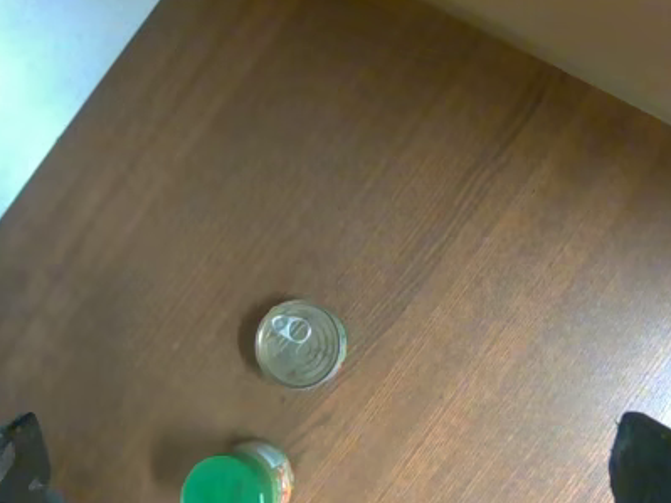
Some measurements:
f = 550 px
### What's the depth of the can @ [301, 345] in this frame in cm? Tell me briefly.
Seen from the camera, the can @ [301, 345] lies at a depth of 46.7 centimeters.

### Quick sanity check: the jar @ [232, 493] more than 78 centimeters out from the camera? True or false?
false

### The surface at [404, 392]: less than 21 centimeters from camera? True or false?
false

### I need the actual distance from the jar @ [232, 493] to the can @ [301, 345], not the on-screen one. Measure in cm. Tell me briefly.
The distance separating the jar @ [232, 493] and the can @ [301, 345] is roughly 12.6 centimeters.

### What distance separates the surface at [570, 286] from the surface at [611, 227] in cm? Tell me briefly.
Taking depth into account, the surface at [570, 286] and the surface at [611, 227] are 6.1 centimeters apart.

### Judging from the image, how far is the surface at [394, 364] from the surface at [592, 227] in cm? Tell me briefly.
Between the surface at [394, 364] and the surface at [592, 227], the distance is 20.6 centimeters.

